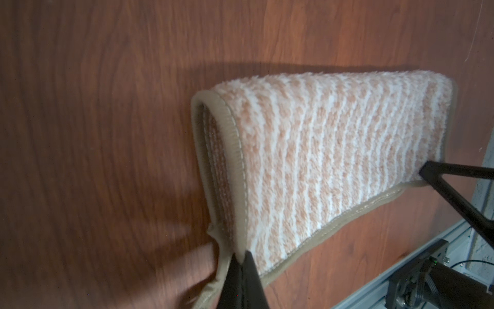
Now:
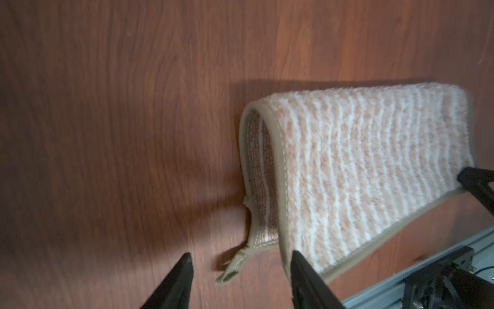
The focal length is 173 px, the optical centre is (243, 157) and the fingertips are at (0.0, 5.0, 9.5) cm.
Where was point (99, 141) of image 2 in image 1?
[13, 158]
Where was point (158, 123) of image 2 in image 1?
[106, 130]
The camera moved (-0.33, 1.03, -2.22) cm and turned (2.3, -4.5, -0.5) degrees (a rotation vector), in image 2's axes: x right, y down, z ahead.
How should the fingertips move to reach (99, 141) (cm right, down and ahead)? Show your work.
Same point in image 1: (13, 158)
Lens distortion: small
Without the rotation = (13, 158) rotated by (-2.3, 4.5, 0.5) degrees = (47, 163)
Disparity in x = 47 - 99 = -52 px
Pixels from centre = 47 - 243 = -196 px
Depth = (focal length * move right - pixels from centre * move ahead) / disparity = (173 * (-0.33) - (-196) * (-2.22)) / (-52) = (-57.09 - 435.12) / (-52) = -492.21 / (-52) = 9.5 cm
Right of the camera = (x - centre x) * depth / focal length = (99 - 243) * 9.5 / 173 = -7.9 cm
Down from the camera = (y - centre y) * depth / focal length = (141 - 157) * 9.5 / 173 = -0.9 cm
From the fingertips = (right, down, depth) - fingertips = (-7.9, -0.9, 9.5) - (0.0, 5.0, 9.5) = (-7.9, -5.9, 0.0) cm
Between the fingers? no
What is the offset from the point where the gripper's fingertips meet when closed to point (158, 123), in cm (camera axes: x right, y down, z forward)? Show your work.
Same point in image 1: (106, 130)
Lens distortion: small
Without the rotation = (106, 130) rotated by (-2.3, 4.5, 0.5) degrees = (128, 137)
Disparity in x = 128 - 158 = -30 px
Pixels from centre = 128 - 243 = -115 px
Depth = (focal length * move right - pixels from centre * move ahead) / disparity = (173 * (-0.33) - (-115) * (-2.22)) / (-30) = (-57.09 - 255.3) / (-30) = -312.39 / (-30) = 10.4 cm
Right of the camera = (x - centre x) * depth / focal length = (158 - 243) * 10.4 / 173 = -5.1 cm
Down from the camera = (y - centre y) * depth / focal length = (123 - 157) * 10.4 / 173 = -2.0 cm
From the fingertips = (right, down, depth) - fingertips = (-5.1, -2.0, 10.4) - (0.0, 5.0, 9.5) = (-5.1, -7.0, 0.9) cm
Between the fingers? no
